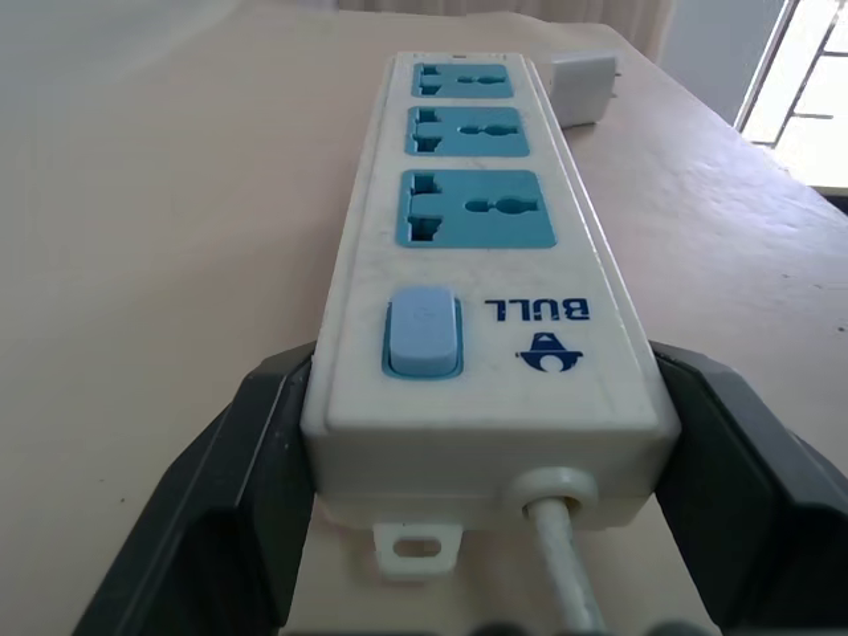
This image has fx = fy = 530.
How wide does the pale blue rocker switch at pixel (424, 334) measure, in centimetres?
approximately 1.2 centimetres
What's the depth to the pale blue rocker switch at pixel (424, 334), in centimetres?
approximately 8.3 centimetres
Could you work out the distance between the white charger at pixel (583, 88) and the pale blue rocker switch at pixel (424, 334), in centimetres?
approximately 24.1 centimetres
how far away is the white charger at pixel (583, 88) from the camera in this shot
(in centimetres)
approximately 27.3 centimetres
